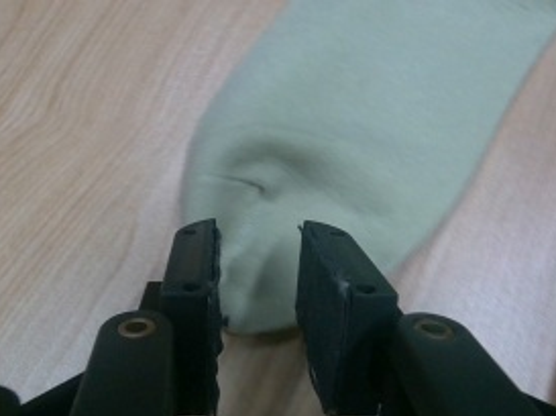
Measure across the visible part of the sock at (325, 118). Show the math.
True size: about 7.5 cm
Endpoints: (240, 67), (457, 198)
Size in pixels = sqrt((457 - 240)^2 + (198 - 67)^2) = 253 px
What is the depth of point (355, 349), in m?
0.07
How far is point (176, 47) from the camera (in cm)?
14.8
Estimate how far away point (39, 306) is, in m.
0.12
